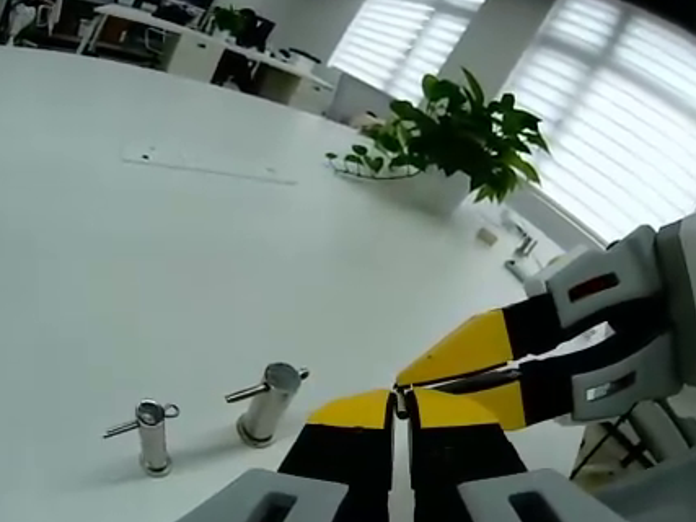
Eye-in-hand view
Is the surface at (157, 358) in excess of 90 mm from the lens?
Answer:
yes
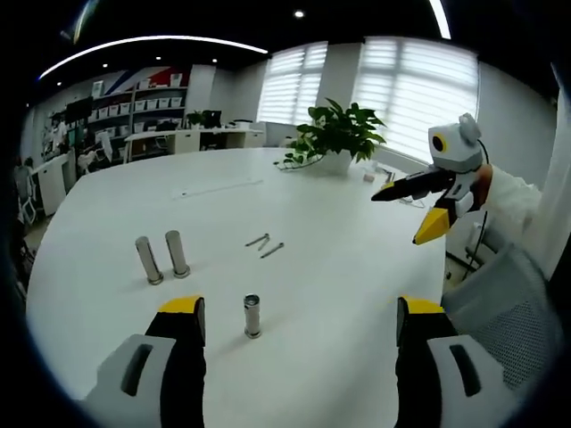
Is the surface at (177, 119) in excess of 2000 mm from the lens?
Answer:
yes
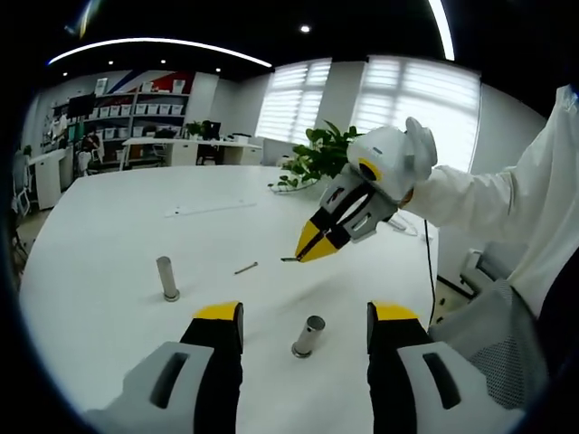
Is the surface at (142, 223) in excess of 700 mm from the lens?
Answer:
no
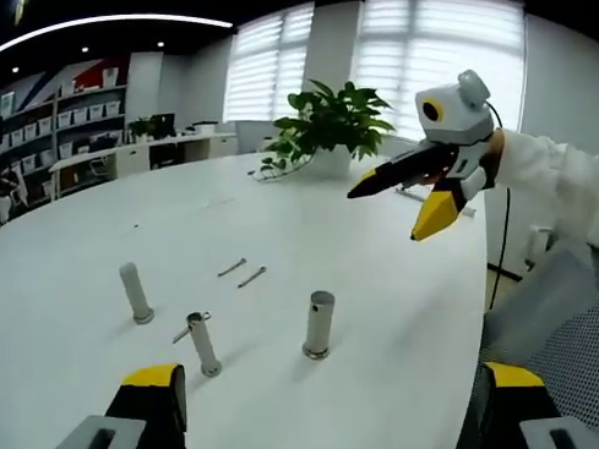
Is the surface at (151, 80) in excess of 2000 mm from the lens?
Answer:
yes
